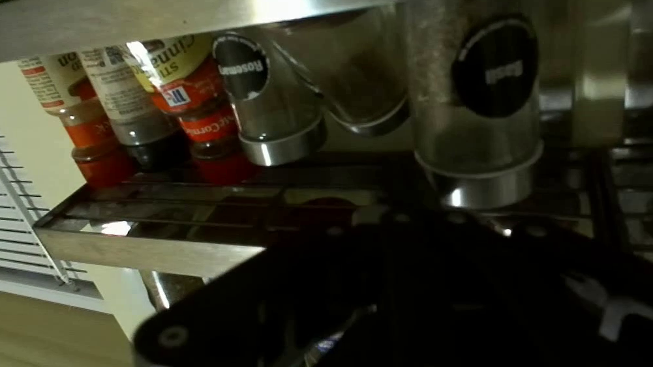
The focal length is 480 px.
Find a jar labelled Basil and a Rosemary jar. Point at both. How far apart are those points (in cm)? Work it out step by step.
Jar labelled Basil: pixel (479, 85), depth: about 14.9 cm
Rosemary jar: pixel (276, 98), depth: about 21.4 cm
Offset across the image: about 6.8 cm
Depth offset = 21.4 - 14.9 = 6.5 cm
Total distance = sqrt(offset across the image^2 + depth offset^2) = sqrt(6.8^2 + 6.5^2) = 9.4 cm
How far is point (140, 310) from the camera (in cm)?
43.1
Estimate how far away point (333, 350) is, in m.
0.086
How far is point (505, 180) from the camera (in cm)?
16.3
